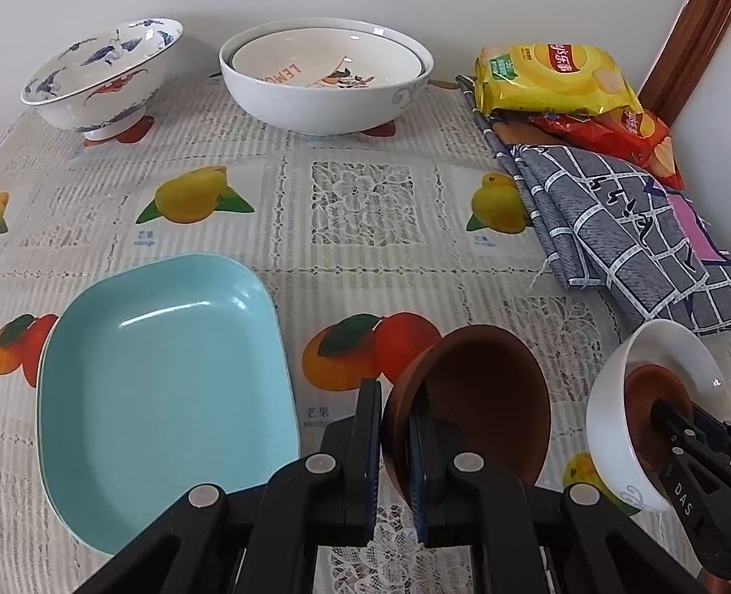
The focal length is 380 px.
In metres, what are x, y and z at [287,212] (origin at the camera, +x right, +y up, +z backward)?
(-0.056, 0.060, -0.259)

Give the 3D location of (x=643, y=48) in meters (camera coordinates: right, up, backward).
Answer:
(0.425, 0.391, -0.367)

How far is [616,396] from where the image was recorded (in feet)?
0.505

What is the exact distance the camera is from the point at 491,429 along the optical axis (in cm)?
12.5

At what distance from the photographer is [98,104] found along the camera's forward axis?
8.99 inches

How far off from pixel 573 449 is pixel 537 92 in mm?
330

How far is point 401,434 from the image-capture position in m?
0.098

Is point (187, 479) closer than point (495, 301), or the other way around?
point (187, 479)

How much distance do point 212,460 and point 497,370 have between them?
138 millimetres

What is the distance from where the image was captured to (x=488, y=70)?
328 mm

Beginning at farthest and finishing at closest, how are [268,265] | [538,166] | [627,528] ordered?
[538,166] > [268,265] > [627,528]

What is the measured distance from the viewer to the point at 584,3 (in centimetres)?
32.4

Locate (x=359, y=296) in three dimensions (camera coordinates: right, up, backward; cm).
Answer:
(-0.3, 0.0, -23.2)

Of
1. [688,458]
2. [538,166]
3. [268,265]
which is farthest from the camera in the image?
[538,166]

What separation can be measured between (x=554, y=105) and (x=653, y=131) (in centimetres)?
14.4

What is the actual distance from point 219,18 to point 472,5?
30.3 cm

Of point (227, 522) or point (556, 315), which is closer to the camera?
point (227, 522)

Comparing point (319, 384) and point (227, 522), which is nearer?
point (227, 522)

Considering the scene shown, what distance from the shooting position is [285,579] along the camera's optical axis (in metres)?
0.045

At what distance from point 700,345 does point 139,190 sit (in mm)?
429

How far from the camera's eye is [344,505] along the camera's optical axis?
68 millimetres

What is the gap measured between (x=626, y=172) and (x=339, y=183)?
0.270 m

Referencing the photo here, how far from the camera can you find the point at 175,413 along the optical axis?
17.0 centimetres
